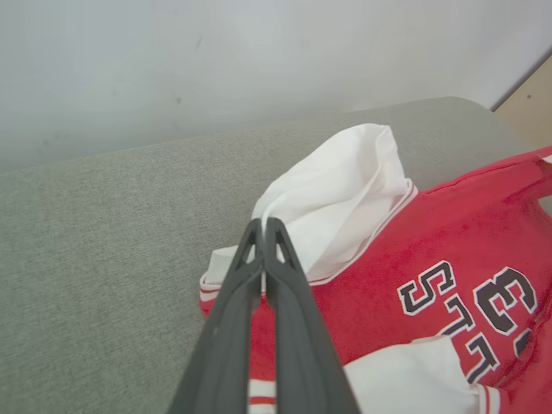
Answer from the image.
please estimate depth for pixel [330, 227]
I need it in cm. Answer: About 12.8 cm.
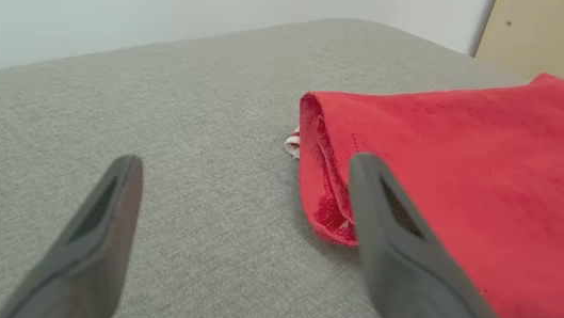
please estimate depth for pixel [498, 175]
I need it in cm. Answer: About 25.8 cm.
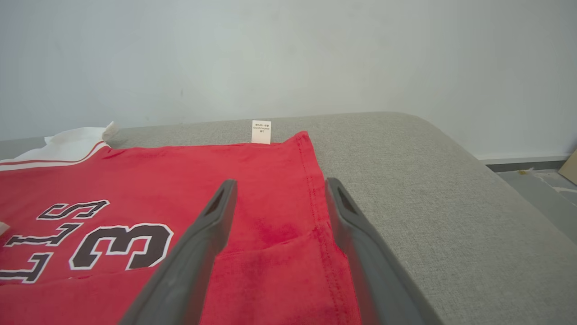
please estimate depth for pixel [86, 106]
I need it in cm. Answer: About 57.3 cm.
